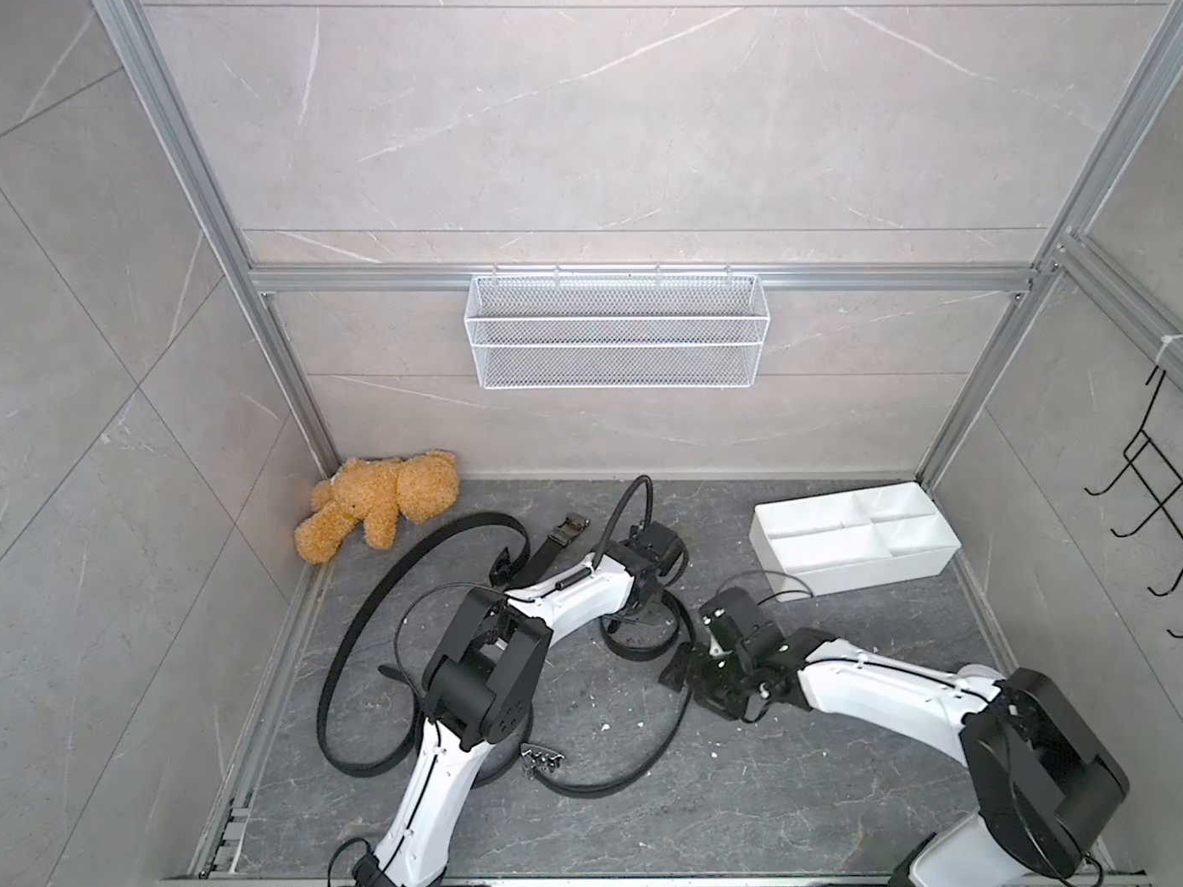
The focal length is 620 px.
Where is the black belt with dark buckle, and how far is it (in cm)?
(518, 568), 107.3 cm
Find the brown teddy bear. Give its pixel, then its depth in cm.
(417, 487), 108.1 cm
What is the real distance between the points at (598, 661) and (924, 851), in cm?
49.9
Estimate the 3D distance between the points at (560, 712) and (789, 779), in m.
0.34
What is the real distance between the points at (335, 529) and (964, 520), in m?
1.18
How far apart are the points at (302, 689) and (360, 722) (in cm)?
11.8
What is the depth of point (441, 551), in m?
1.12
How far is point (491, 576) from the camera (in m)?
1.04
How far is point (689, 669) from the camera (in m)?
0.80
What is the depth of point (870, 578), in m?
1.09
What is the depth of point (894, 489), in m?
1.12
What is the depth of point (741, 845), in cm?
81.0
